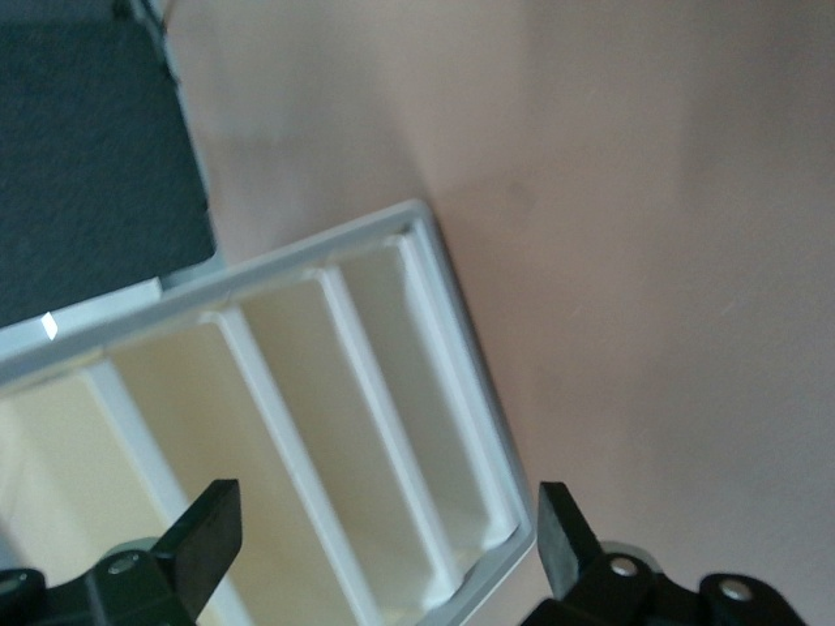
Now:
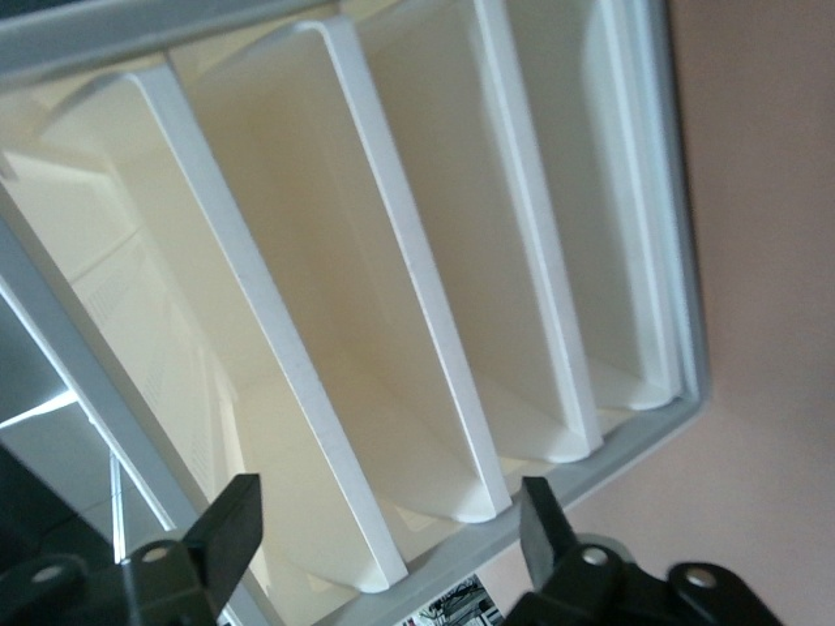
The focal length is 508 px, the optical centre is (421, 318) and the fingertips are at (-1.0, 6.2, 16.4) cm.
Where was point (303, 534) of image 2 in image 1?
out of view
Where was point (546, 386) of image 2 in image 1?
[413, 540]
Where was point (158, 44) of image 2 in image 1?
[102, 349]
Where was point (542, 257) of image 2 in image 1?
[393, 443]
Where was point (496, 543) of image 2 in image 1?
out of view
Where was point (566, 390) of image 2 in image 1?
[429, 542]
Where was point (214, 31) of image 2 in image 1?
[141, 334]
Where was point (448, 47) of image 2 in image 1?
[308, 303]
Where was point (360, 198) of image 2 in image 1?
[250, 418]
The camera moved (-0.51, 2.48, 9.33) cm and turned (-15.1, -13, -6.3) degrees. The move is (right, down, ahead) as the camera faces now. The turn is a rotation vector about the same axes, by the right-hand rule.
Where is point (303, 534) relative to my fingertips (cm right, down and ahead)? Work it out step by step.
Match in image 1: out of view, so can't triangulate
Depth ~ 29.5 cm
Right of the camera = (x - centre x) * depth / focal length = (303 - 421) * 29.5 / 508 = -6.9 cm
Down from the camera = (y - centre y) * depth / focal length = (534 - 318) * 29.5 / 508 = 12.5 cm
From the fingertips = (right, down, depth) - fingertips = (-6.9, 12.5, 29.5) - (-1.0, 6.2, 16.4) = (-5.9, 6.3, 13.1) cm
If I closed now, would that point be between the fingertips? no
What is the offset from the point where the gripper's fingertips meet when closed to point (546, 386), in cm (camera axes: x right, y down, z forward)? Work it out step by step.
Match in image 1: (413, 540)
Lens distortion: small
With the camera's turn undone = (413, 540) rotated by (15.1, 13, 6.3) degrees = (510, 400)
Shift in x = 510 - 546 = -36 px
Pixels from centre = 510 - 421 = 89 px
Depth = (focal length * move right - pixels from centre * move ahead) / shift = (508 * (-0.51) - 89 * 9.33) / (-36) = (-259.08 - 830.37) / (-36) = -1089.45 / (-36) = 30.3 cm
Right of the camera = (x - centre x) * depth / focal length = (546 - 421) * 30.3 / 508 = 7.5 cm
Down from the camera = (y - centre y) * depth / focal length = (386 - 318) * 30.3 / 508 = 4.1 cm
From the fingertips = (right, down, depth) - fingertips = (7.5, 4.1, 30.3) - (-1.0, 6.2, 16.4) = (8.5, -2.1, 13.9) cm
If I closed now, would that point be between the fingertips? no
